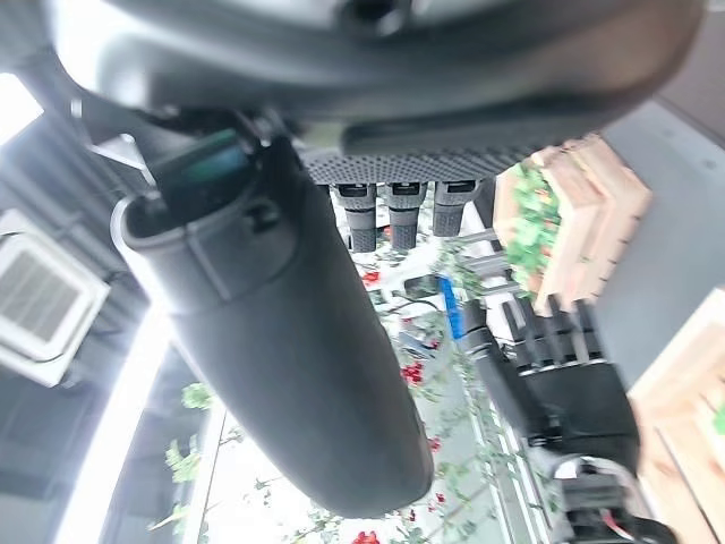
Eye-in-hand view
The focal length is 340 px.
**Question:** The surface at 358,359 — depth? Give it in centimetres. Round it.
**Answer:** 6 cm

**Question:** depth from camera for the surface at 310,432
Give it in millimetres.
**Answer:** 65 mm

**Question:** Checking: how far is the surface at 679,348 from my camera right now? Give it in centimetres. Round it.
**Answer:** 38 cm

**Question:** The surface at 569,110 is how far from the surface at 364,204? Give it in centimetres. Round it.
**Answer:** 11 cm

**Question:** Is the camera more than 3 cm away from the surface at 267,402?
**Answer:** Yes

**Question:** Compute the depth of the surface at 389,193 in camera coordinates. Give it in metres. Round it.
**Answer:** 0.17 m

